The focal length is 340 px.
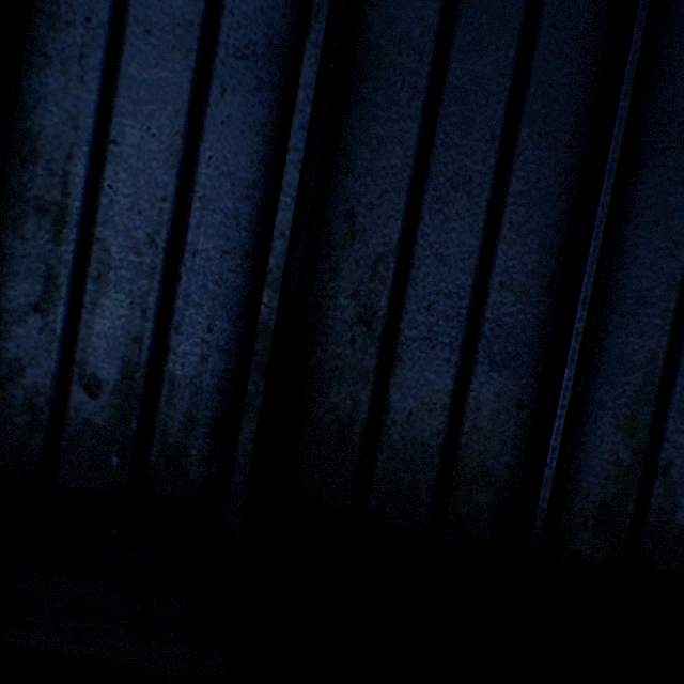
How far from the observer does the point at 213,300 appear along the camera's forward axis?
1660 millimetres

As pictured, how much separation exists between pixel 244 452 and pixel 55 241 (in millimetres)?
1347

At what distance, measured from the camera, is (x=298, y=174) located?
5.03 feet

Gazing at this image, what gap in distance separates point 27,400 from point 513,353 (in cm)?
239

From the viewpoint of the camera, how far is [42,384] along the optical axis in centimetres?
165

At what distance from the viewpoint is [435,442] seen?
1.72 m

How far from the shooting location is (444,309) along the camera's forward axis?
1.70 metres

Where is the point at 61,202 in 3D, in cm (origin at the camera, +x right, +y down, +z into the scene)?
(-133, -66, 162)

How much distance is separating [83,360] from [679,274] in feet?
9.79

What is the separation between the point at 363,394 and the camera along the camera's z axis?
5.58ft

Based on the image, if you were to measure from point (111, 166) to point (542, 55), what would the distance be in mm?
2144

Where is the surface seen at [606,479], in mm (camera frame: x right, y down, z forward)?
(1361, 707, 1760)

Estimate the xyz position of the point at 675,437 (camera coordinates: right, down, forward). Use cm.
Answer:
(172, 49, 176)

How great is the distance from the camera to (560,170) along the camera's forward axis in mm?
1690

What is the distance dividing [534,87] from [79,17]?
2180 mm

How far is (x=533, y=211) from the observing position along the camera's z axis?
1694 millimetres

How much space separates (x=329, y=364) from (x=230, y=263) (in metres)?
0.69

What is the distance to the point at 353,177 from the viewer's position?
1.66 metres
